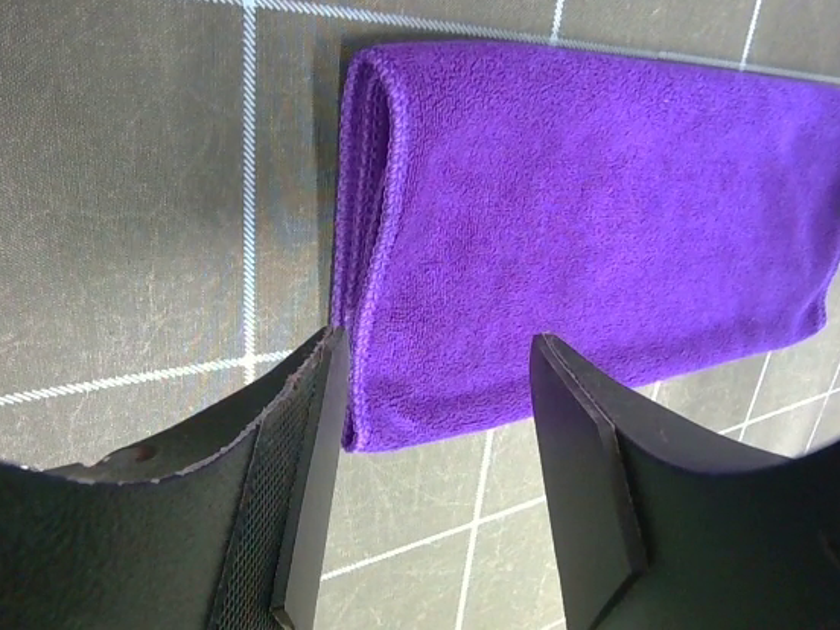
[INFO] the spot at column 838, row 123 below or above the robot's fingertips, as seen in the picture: above
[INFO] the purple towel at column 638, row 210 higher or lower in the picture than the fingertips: higher
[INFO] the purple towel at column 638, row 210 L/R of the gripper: right
